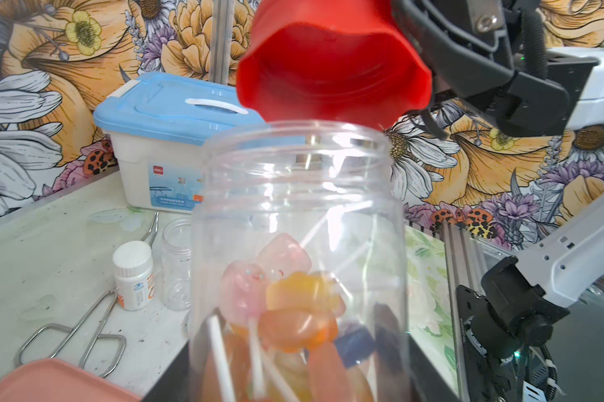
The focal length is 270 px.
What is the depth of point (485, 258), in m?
0.633
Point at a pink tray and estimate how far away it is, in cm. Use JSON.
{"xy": [49, 389], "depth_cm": 28.0}
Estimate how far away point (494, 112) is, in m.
0.208
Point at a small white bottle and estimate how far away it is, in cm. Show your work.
Pixel: (131, 257)
Edges: (130, 241), (136, 310)
Span in pixels = √((136 − 130)² + (310 − 241)²) = 69 px
Actual span ≈ 8.9 cm
Distance = focal length × actual span / span in pixels = 270 × 8.9 / 69 = 34.8 cm
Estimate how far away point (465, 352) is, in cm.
42.0
